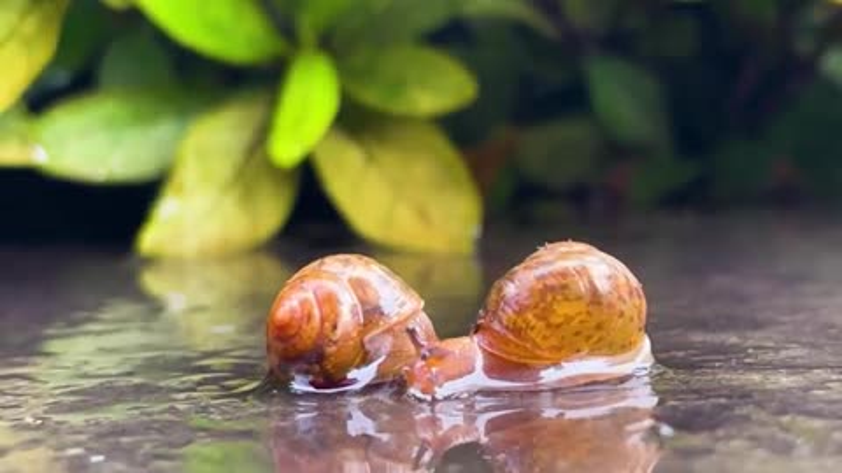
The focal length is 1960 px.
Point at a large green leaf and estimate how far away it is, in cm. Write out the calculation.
Pixel: (400, 184)
Edges: (321, 141), (479, 230)
Size in the image = √((479 − 321)² + (230 − 141)²) = 181 px
Actual size ≈ 3.5 cm
Distance = focal length × actual size ÷ size in the image = 1960 × 3.5 ÷ 181 = 37.9 cm
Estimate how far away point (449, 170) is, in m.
0.377
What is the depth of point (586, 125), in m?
0.438
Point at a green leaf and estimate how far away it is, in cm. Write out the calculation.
Pixel: (113, 135)
Edges: (42, 149), (195, 109)
Size in the image = √((195 − 42)² + (149 − 109)²) = 158 px
Actual size ≈ 3.0 cm
Distance = focal length × actual size ÷ size in the image = 1960 × 3.0 ÷ 158 = 37.2 cm
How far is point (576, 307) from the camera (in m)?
0.267
